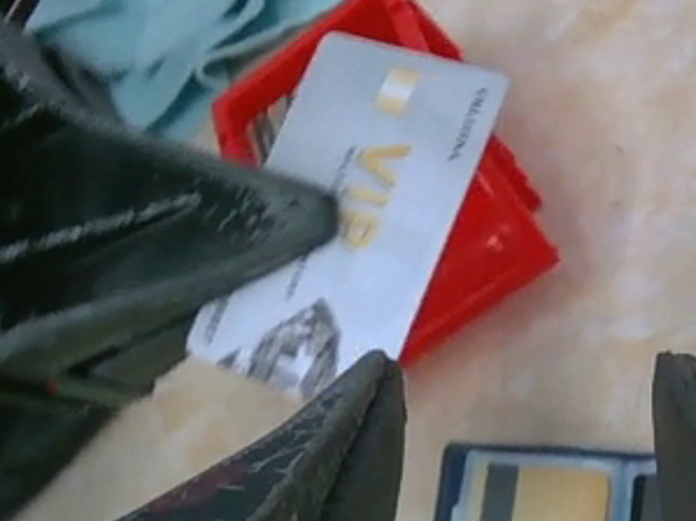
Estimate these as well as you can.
**Question:** Need the closer of the spot at (564,175) and the spot at (229,201) to the camera.
**Answer:** spot at (229,201)

**Question:** the depth at the spot at (101,487), in cm? Number only.
**Answer:** 58.9

**Question:** Find the distance between the spot at (317,436) and the camera. I need it in cm. Number only.
**Answer:** 11.2

**Question:** Quick one: depth of the spot at (299,12), in cm? Number only.
**Answer:** 67.4

